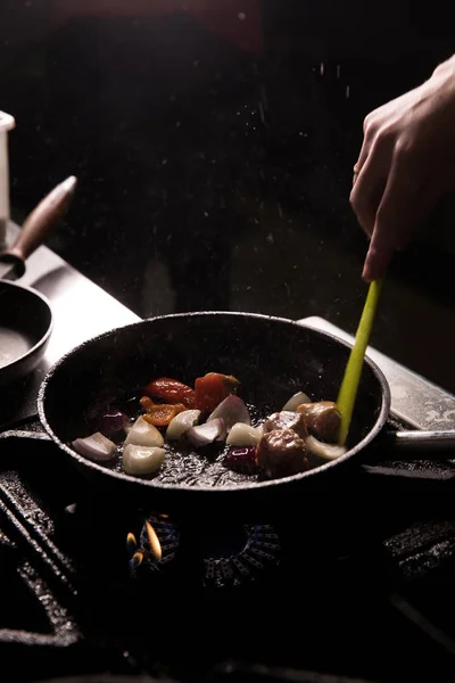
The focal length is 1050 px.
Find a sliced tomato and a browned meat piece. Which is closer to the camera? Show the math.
Sliced tomato: at (171, 392), depth ~ 95.1 cm
Browned meat piece: at (281, 453), depth ~ 81.7 cm
Compare the depths: 81.7 < 95.1
Answer: browned meat piece
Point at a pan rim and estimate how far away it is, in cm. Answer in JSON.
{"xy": [221, 488], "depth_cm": 72.4}
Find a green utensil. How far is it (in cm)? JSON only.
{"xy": [356, 361], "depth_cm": 87.1}
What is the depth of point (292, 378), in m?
0.982
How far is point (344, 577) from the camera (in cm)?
76.5
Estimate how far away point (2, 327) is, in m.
1.129
